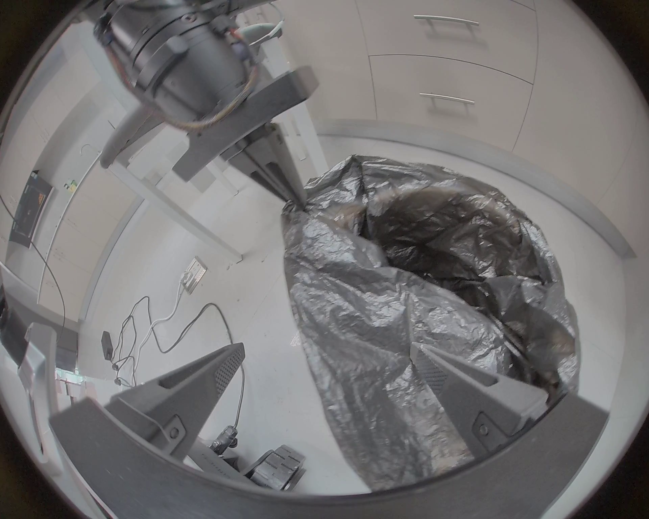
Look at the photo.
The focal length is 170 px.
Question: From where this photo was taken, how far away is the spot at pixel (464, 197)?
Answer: 0.138m from the camera.

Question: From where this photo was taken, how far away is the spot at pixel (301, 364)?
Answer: 0.337m from the camera.

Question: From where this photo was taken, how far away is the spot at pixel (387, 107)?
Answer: 0.444m from the camera.

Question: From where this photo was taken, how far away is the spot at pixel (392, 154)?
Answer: 0.560m from the camera.

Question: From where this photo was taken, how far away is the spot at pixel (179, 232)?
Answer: 0.730m from the camera.

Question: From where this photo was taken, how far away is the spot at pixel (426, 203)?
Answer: 0.156m from the camera.

